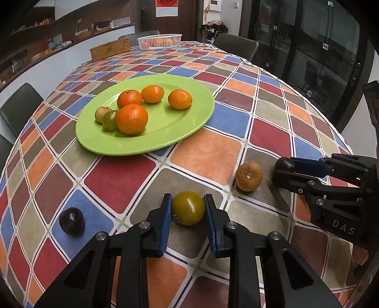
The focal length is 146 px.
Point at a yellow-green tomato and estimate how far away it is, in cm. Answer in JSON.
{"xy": [188, 208], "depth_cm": 10.0}
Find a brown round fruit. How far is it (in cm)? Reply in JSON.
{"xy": [249, 176], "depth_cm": 12.0}
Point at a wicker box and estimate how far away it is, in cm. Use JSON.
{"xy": [110, 48], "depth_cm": 56.2}
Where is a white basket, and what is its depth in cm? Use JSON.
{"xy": [159, 41], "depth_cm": 56.2}
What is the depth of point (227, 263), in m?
0.095
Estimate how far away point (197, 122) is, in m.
0.168
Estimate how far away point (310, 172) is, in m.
0.120
